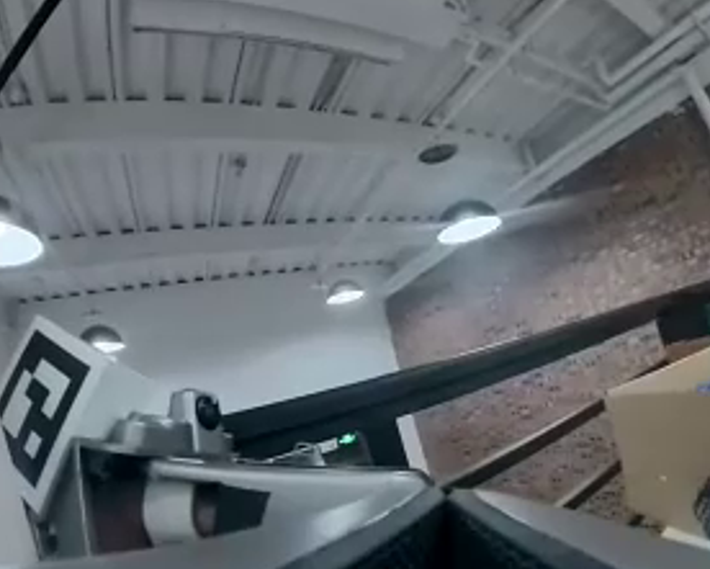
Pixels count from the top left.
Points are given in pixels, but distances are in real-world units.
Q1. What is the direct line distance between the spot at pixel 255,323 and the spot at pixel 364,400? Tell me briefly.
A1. Around 459 cm.

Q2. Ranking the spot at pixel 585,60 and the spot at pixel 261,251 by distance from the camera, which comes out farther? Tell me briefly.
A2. Looks like the spot at pixel 261,251.

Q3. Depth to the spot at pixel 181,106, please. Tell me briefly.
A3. Estimated at 229 cm.

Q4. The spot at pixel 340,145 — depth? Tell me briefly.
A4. The depth is 263 cm.

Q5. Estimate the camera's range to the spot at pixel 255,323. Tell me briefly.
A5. About 496 cm from the camera.

